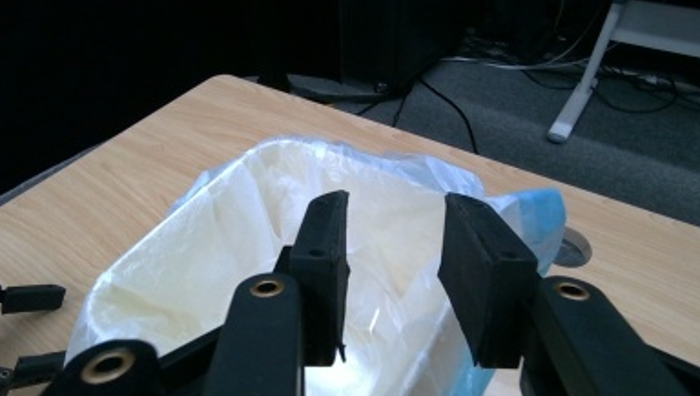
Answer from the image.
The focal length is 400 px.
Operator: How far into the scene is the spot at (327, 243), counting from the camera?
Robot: ~77 millimetres.
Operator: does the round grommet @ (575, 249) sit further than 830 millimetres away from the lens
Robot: No.
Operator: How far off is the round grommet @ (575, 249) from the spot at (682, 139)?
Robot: ~1508 millimetres.
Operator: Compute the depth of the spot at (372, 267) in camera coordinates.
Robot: ~280 millimetres.
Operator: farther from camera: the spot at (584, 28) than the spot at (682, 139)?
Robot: Yes.
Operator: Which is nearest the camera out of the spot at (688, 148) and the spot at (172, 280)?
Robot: The spot at (172, 280).
